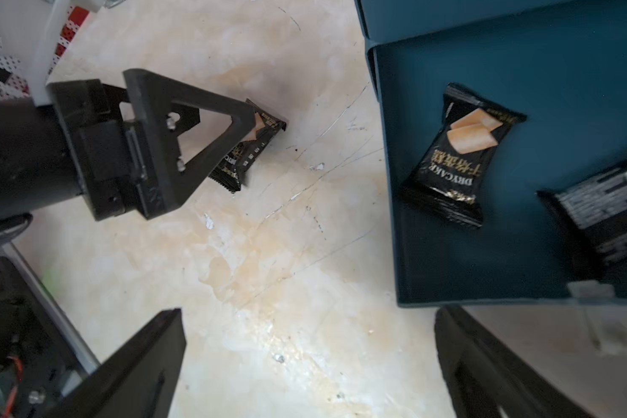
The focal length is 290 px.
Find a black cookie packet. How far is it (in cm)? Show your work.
Pixel: (228, 175)
Edge pixels: (221, 185), (267, 112)
Size in the image = √((267 - 221)² + (185 - 112)²) = 86 px
Actual size ≈ 7.6 cm
Depth = focal length · actual size / size in the image = 290 · 7.6 / 86 = 25.6 cm
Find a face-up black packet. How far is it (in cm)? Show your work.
Pixel: (443, 184)
Edge pixels: (437, 214), (489, 101)
Size in the image = √((489 - 437)² + (214 - 101)²) = 124 px
Actual size ≈ 8.2 cm
Depth = focal length · actual size / size in the image = 290 · 8.2 / 124 = 19.2 cm
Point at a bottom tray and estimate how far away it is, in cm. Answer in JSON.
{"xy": [598, 63], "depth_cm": 19.3}
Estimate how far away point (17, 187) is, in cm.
13.8
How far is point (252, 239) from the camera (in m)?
0.252
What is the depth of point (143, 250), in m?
0.291
